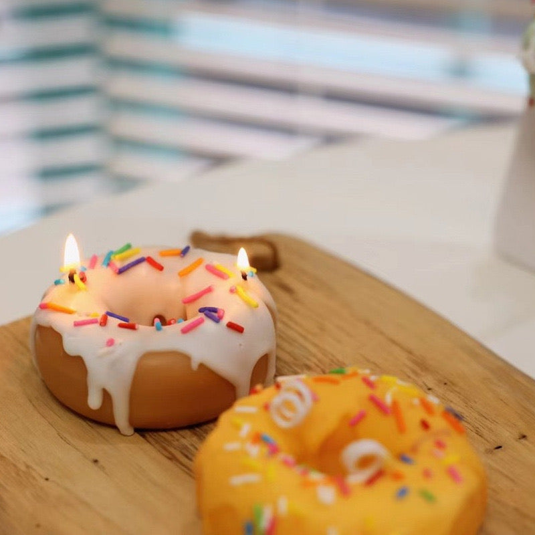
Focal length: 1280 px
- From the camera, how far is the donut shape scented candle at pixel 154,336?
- 45.1cm.
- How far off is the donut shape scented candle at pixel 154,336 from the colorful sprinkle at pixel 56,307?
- 4.0cm.
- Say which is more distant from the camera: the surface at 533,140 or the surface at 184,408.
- The surface at 533,140.
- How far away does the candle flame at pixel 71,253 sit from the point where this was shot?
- 48.4cm.
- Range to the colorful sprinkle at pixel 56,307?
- 46.3cm.
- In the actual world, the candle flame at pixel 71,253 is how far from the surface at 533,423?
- 18.3cm.
